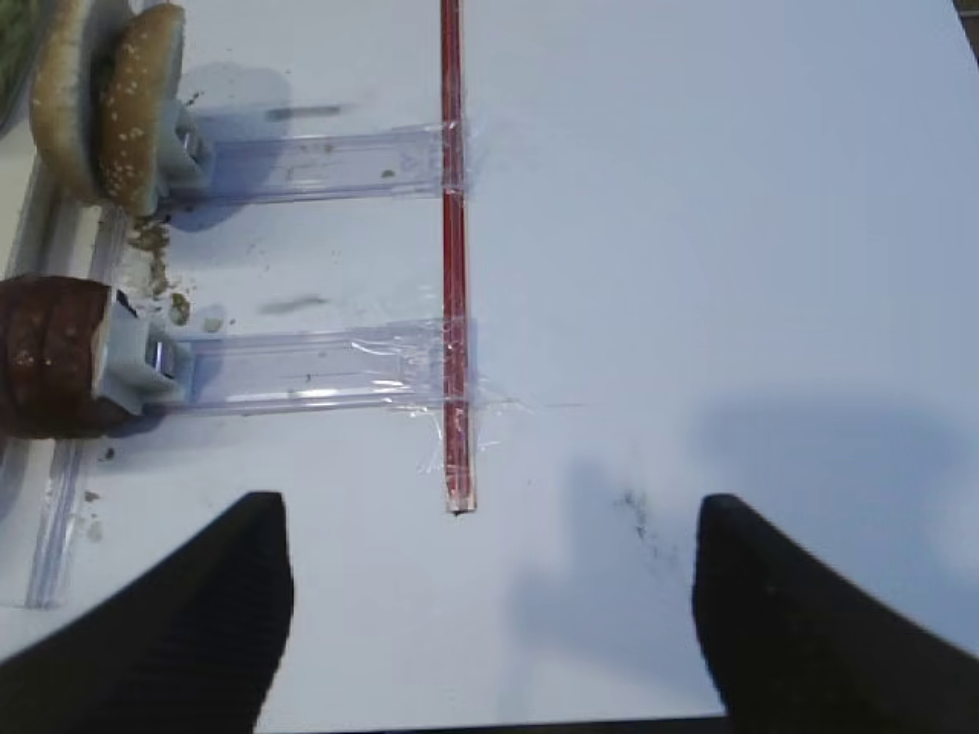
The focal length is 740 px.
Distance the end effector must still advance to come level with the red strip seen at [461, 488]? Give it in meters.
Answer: ~0.164 m
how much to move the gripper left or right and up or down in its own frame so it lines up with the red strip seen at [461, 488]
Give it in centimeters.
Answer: left by 1.2 cm; down by 9.3 cm
